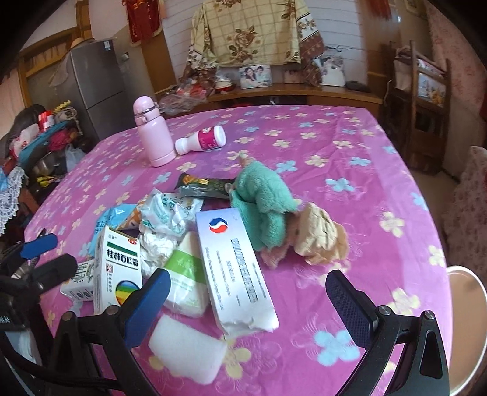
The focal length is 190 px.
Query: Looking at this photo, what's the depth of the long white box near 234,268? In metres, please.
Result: 0.154 metres
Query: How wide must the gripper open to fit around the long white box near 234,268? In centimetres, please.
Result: 4.7 centimetres
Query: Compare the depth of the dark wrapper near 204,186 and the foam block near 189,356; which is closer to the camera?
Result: The foam block
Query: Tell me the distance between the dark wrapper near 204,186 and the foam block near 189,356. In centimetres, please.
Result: 20.2 centimetres
